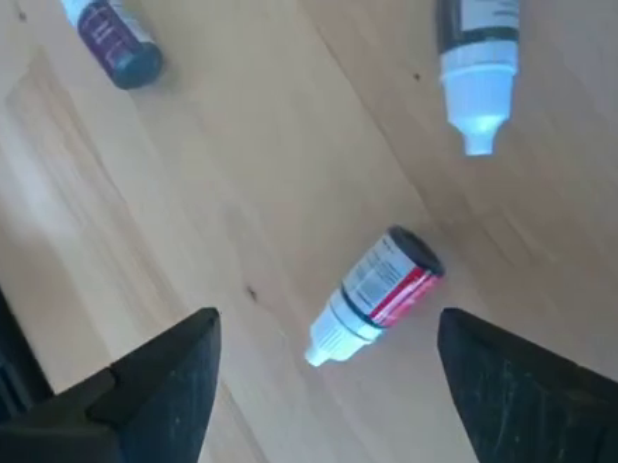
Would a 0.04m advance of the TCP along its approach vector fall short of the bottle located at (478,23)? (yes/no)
No
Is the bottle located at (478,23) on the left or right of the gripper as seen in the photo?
Right
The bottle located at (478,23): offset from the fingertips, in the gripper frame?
Right: 0.029m / up: 0.067m / forward: 0.015m
